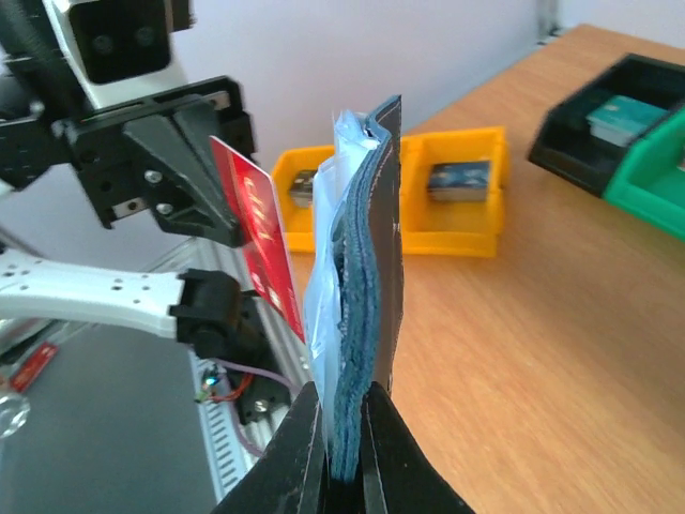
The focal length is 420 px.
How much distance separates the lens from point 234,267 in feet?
2.30

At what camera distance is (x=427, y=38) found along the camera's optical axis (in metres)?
0.74

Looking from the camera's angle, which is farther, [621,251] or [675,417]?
[621,251]

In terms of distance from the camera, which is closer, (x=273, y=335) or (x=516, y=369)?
(x=516, y=369)

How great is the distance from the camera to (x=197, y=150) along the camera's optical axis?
0.20m

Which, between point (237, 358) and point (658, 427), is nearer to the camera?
point (658, 427)

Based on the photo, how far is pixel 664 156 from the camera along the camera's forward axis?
0.48 metres

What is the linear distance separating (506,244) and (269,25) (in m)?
0.47

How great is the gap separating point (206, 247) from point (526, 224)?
1.744ft

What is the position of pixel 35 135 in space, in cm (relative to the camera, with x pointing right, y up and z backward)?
(-19.6, 7.7, -26.9)

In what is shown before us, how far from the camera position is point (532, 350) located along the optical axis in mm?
442

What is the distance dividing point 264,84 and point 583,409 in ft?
2.03

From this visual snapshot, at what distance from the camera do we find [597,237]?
0.49 meters

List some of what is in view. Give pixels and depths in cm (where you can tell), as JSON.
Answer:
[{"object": "red card", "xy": [255, 245], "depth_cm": 18.6}, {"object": "holder", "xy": [368, 289]}]

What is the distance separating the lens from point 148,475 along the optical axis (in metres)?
0.52

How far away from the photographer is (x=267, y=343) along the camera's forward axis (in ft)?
1.87

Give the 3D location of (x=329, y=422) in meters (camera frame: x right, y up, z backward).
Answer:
(-0.002, -0.030, -0.075)

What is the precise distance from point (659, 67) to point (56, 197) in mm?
869
